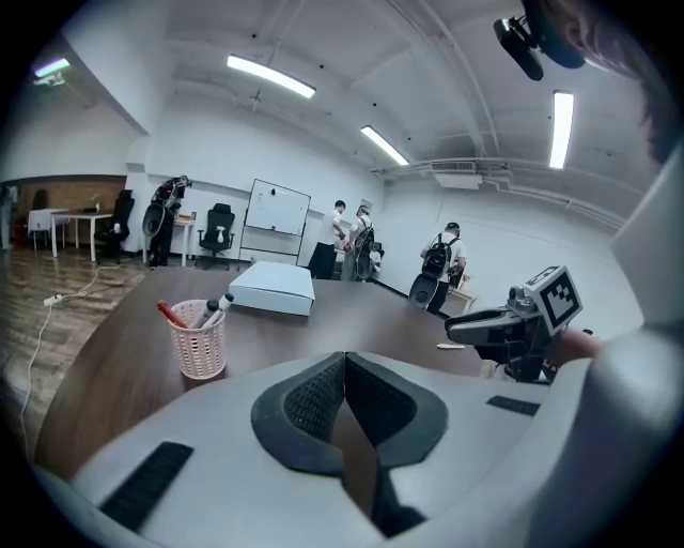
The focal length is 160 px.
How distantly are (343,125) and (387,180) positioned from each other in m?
2.251

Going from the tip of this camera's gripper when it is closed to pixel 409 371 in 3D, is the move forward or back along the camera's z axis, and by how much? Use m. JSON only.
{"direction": "back", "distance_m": 0.035}

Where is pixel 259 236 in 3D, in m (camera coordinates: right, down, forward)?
(-1.708, -0.785, 3.020)

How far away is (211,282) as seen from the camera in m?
0.479

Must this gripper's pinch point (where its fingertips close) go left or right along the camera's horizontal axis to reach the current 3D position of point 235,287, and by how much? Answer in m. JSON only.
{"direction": "left", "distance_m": 0.306}

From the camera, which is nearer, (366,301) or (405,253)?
(366,301)

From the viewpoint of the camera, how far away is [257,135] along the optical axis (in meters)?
2.341

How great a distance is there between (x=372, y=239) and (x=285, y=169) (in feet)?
7.582

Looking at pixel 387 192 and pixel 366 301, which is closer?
pixel 366 301

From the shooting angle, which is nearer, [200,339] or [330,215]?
[200,339]

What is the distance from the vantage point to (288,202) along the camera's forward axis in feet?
9.991

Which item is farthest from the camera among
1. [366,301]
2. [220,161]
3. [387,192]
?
[387,192]

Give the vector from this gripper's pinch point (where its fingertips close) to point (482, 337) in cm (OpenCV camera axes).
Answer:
(17.1, 2.8, 5.2)

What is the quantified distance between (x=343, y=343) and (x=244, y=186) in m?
3.455

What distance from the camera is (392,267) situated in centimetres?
447.7

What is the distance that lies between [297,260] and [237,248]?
1.320 m

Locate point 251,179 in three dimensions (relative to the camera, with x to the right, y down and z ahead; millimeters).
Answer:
(-1774, -1850, 2622)

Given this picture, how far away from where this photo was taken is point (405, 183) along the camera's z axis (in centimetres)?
421.3

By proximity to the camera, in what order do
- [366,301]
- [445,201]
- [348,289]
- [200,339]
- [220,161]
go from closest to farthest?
[200,339] < [366,301] < [348,289] < [220,161] < [445,201]

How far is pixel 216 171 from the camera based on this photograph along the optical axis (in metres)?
2.203

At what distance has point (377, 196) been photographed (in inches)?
177.32

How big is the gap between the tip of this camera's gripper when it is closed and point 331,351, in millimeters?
273

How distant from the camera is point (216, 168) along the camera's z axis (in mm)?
2181

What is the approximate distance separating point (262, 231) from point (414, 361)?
11.198 feet

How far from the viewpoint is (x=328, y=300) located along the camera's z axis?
0.645 meters

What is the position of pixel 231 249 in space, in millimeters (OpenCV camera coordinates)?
(-2214, -490, 2811)

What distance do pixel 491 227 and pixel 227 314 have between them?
4270 mm
